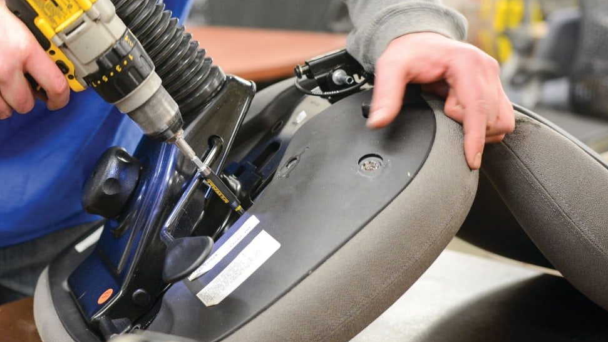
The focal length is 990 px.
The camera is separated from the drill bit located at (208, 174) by 854 mm.
